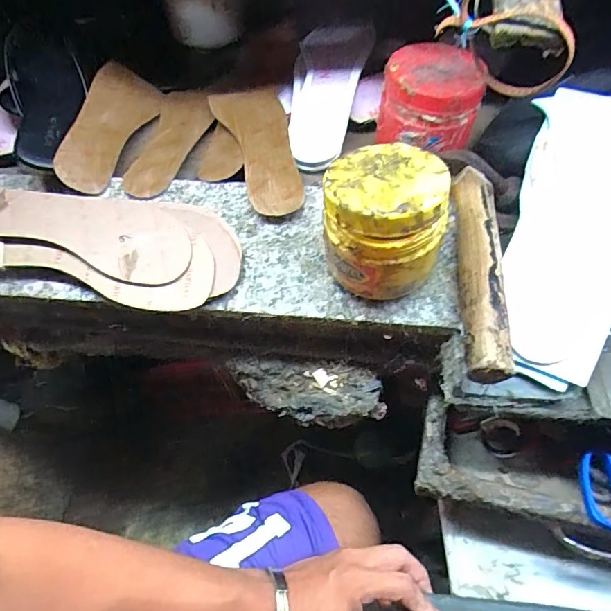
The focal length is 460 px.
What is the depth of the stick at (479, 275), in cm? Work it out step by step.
Endpoints: (466, 166), (492, 382)
Real size ~ 18.3 cm
Size in the image = sqrt((492 - 466)**2 + (382 - 166)**2) = 218 px
Distance = focal length * real size / size in the image = 460 * 18.3 / 218 = 38.6 cm
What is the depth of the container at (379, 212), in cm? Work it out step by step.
Endpoints: (386, 143), (386, 300)
Real size ~ 13.0 cm
Size in the image = 300 - 143 = 157 px
Distance = focal length * real size / size in the image = 460 * 13.0 / 157 = 38.1 cm
